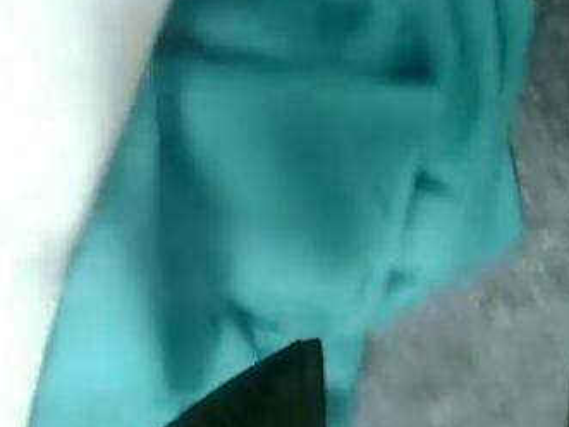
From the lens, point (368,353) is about 17.9 cm away.
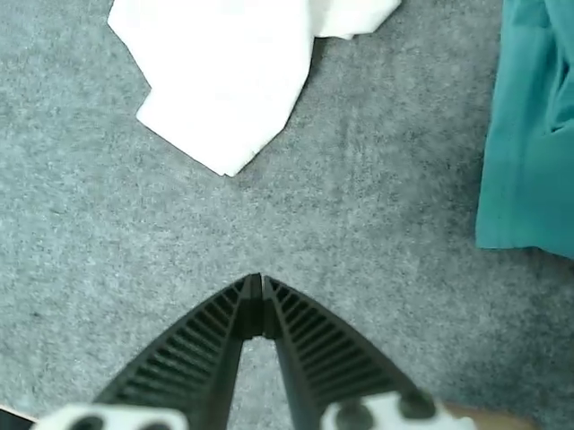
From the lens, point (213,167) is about 26.8 cm away.
